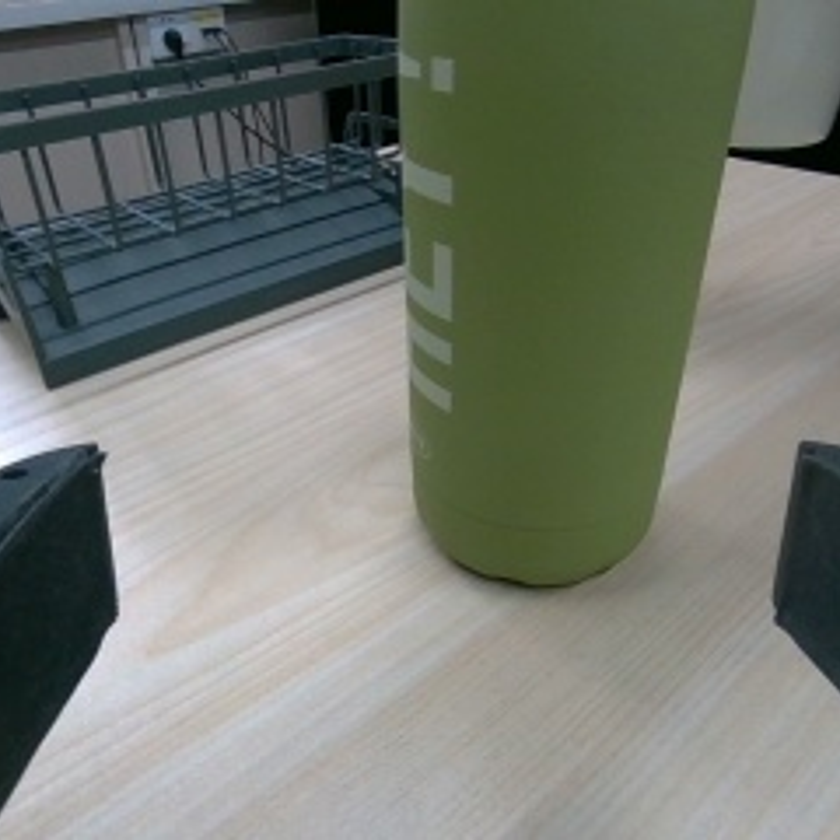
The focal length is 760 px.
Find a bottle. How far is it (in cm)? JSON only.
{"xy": [551, 264], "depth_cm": 15.2}
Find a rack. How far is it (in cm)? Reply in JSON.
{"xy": [169, 246], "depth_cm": 37.5}
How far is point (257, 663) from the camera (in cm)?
19.0
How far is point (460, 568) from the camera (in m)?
0.214
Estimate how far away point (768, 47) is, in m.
0.240
